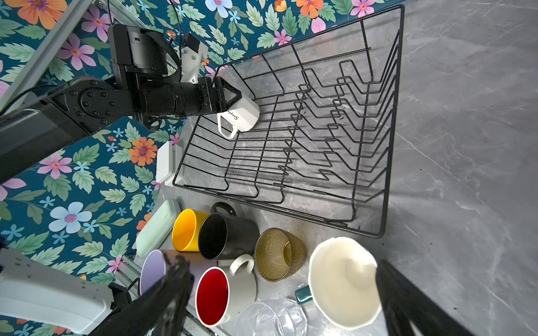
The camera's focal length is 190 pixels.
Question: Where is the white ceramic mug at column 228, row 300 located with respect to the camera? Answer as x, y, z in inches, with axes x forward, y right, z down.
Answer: (12.1, -3.4, 8.3)

